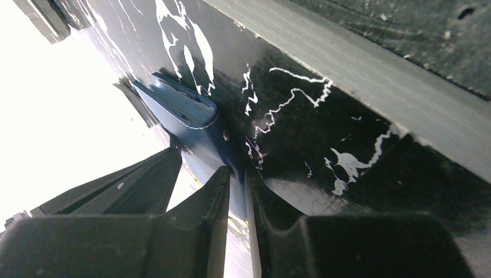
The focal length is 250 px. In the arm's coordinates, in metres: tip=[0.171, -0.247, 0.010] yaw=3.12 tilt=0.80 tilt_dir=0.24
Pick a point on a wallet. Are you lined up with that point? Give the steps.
Wallet: pixel (186, 112)
Where the gripper would land, going straight down: (237, 171)
Gap right in the picture ≈ -0.031 m
Gap up in the picture ≈ 0.035 m
Picture right, in the arm's axes = (cos(yaw), sin(yaw)) = (cos(3.12), sin(3.12)) = (-1.000, 0.022)
Picture up, in the arm's axes = (-sin(yaw), cos(yaw)) = (-0.022, -1.000)
Move = gap right × picture right + gap up × picture up = -0.031 × (-1.000, 0.022) + 0.035 × (-0.022, -1.000) = (0.030, -0.036) m
Goal = tip + move = (0.171, -0.247) + (0.030, -0.036) = (0.201, -0.283) m
Distance to move = √(0.030² + (-0.036)²) = 0.047 m
Lined up (within 0.02 m)? 0.047 ≥ 0.02, so no
